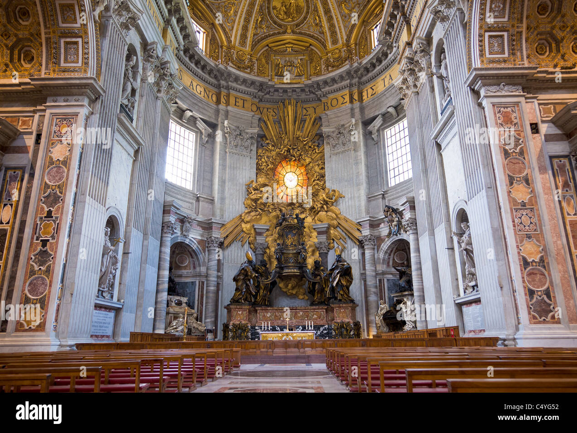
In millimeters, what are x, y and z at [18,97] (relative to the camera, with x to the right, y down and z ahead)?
(-6572, -2905, 9747)

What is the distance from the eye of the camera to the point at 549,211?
849cm

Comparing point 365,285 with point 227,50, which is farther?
point 227,50

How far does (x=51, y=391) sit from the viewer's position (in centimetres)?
280

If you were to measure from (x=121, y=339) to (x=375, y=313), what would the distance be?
9.92m

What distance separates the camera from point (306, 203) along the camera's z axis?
64.2ft

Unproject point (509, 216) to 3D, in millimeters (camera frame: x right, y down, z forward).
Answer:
(4593, -4, 8349)

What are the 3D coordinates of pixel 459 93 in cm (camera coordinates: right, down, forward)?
(432, -311, 1015)

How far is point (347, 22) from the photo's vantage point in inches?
831

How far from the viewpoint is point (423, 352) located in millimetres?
4575

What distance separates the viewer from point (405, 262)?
16.7 metres

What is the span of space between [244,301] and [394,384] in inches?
521

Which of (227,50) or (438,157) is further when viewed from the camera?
(227,50)

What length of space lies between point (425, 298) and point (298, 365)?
22.3 feet

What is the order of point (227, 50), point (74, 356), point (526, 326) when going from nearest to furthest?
point (74, 356) → point (526, 326) → point (227, 50)

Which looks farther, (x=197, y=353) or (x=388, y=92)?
(x=388, y=92)

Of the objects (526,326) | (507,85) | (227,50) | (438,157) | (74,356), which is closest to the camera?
(74,356)

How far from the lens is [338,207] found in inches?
747

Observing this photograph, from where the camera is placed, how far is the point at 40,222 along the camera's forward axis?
28.1ft

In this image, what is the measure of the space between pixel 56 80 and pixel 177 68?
7.97m

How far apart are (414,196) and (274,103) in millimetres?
10356

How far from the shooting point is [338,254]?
1669cm
